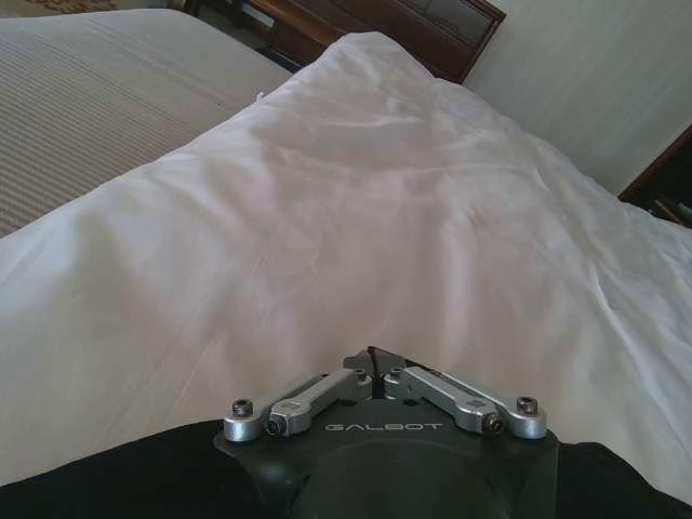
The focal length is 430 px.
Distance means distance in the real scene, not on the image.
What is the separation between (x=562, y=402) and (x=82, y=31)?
2.946ft

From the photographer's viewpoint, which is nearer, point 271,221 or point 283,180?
point 271,221

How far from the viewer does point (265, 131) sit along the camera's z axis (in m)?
0.366

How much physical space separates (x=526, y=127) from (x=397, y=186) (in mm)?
2814

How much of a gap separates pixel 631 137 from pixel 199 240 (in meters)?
3.338

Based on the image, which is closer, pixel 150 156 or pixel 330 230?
pixel 330 230

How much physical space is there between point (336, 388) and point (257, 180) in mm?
184

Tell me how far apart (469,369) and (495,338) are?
0.052 m

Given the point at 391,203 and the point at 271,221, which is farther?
the point at 391,203

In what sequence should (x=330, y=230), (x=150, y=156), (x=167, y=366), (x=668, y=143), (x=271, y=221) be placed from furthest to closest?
(x=668, y=143), (x=150, y=156), (x=330, y=230), (x=271, y=221), (x=167, y=366)

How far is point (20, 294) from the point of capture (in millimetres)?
155

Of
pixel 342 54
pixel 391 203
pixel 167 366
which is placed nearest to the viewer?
pixel 167 366

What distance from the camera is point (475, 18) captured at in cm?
219.5

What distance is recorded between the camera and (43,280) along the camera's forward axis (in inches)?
6.46

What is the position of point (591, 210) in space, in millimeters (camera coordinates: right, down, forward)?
(468, -104, 812)

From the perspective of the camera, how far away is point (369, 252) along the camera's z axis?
0.302 meters

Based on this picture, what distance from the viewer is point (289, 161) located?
0.346 m

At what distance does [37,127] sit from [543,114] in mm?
2961

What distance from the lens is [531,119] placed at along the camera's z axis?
2832mm

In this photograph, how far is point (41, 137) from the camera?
1.608ft

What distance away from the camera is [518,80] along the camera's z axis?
2.719 meters

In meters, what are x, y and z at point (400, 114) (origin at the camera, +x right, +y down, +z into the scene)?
(0.079, -0.224, 0.634)

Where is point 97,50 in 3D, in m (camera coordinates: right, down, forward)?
(-0.415, -0.356, 0.703)
